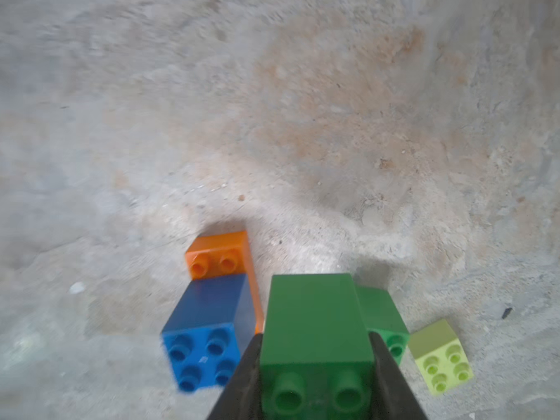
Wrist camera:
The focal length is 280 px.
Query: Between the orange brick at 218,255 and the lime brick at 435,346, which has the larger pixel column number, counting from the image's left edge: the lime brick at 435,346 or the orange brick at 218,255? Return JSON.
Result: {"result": "the lime brick"}
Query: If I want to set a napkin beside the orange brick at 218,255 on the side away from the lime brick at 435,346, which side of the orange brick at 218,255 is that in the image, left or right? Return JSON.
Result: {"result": "left"}
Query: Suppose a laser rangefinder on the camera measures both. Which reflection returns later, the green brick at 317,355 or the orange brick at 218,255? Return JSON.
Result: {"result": "the orange brick"}
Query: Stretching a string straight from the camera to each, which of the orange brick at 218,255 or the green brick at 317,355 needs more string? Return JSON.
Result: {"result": "the orange brick"}
